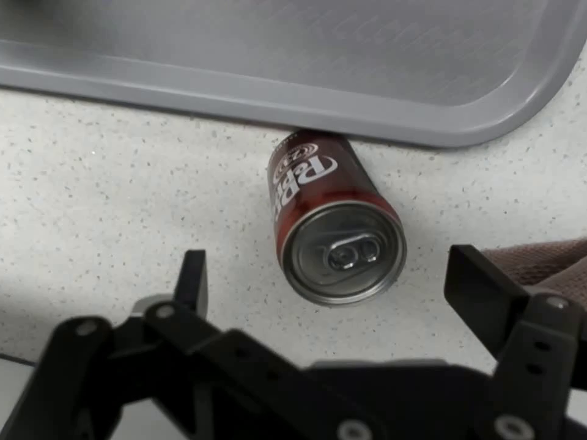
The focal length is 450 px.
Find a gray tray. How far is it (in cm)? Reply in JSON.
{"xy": [214, 91], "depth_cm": 25.0}
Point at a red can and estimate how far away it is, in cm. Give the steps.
Location: (337, 213)
Endpoints: (273, 223), (393, 208)
Size in pixels = sqrt((393 - 273)^2 + (223 - 208)^2) = 121 px
Actual size: about 5.2 cm
Distance = focal length * actual size / size in pixels = 450 * 5.2 / 121 = 19.3 cm
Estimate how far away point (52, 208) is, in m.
0.30
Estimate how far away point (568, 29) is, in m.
0.23
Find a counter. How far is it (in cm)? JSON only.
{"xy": [92, 183], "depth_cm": 29.1}
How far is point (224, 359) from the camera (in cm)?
8.8
